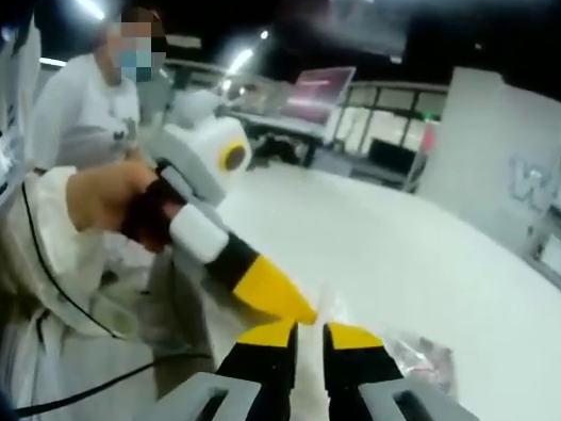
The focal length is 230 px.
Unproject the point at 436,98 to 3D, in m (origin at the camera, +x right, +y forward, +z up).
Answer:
(2.409, 2.615, 1.815)

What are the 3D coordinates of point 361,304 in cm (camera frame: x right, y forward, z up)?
(7.6, 19.2, -8.9)

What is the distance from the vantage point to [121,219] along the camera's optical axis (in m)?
0.144

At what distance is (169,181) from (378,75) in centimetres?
479.0

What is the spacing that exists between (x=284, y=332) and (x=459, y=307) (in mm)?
266

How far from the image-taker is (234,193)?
0.371 meters

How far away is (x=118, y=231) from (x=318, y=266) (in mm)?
199

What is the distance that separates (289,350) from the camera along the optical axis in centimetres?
7.9

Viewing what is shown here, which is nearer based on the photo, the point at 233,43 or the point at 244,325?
the point at 244,325

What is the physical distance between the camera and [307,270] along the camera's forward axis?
227mm

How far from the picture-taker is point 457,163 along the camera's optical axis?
2.032 metres

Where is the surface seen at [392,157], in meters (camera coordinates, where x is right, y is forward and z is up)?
(1.628, 2.976, 0.801)

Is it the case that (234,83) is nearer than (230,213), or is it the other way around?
(230,213)

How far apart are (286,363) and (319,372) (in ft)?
0.242

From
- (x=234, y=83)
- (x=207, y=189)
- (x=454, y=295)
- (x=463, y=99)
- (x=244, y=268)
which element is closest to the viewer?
(x=244, y=268)

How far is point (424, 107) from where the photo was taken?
9.327 feet

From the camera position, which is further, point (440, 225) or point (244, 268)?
point (440, 225)

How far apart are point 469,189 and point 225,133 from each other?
2.770m

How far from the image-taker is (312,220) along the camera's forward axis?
0.356 m

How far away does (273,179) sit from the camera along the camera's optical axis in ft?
1.713

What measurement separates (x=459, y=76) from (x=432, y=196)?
1767 millimetres

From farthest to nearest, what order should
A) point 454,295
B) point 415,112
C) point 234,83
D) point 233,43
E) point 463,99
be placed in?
1. point 234,83
2. point 233,43
3. point 415,112
4. point 463,99
5. point 454,295

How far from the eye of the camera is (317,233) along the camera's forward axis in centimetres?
31.2
